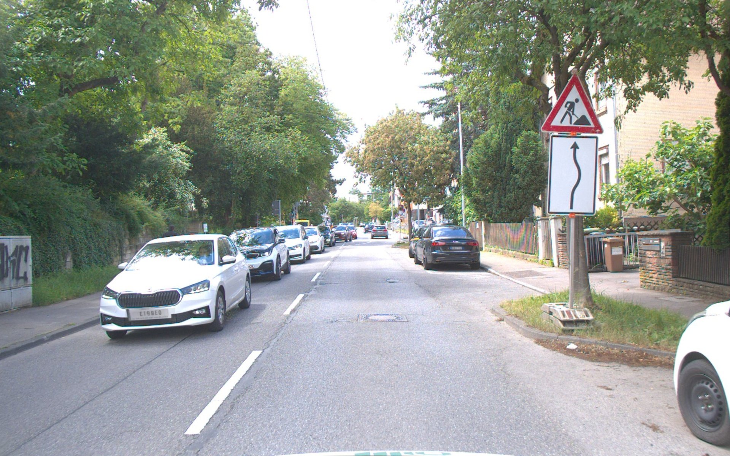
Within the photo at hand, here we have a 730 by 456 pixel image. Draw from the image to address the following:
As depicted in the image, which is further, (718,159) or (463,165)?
(463,165)

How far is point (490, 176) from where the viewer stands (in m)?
29.0

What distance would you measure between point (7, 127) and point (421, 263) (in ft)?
49.1

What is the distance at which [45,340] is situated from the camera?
9.36 m

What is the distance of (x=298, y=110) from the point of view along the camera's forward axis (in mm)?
49233

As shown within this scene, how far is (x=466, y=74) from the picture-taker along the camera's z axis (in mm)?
11737

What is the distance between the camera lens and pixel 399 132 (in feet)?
127

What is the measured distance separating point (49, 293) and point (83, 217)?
712 cm

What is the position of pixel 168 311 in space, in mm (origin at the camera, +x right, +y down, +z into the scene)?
(-2893, 1186, 8777)

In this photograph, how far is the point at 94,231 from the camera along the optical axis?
2099cm

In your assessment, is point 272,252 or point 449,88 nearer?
point 449,88

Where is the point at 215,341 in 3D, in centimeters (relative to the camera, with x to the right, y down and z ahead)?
(-219, 158, 866)

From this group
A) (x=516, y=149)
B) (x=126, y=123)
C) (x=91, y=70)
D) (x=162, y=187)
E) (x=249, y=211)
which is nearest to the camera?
(x=91, y=70)

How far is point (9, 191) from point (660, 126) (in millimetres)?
21068

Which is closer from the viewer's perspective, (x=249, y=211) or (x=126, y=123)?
(x=126, y=123)

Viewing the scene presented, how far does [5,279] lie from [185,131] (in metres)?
27.8

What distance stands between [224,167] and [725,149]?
3996 cm

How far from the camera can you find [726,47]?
7.25m

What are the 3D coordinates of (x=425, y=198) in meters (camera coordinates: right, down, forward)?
(3.86, -1.79, 43.79)

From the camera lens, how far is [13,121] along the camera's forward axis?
13195 mm

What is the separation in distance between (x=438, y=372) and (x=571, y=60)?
486cm

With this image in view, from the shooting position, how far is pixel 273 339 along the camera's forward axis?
8477 millimetres

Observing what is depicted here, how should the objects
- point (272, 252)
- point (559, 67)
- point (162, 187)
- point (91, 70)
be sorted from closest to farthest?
point (559, 67) → point (91, 70) → point (272, 252) → point (162, 187)
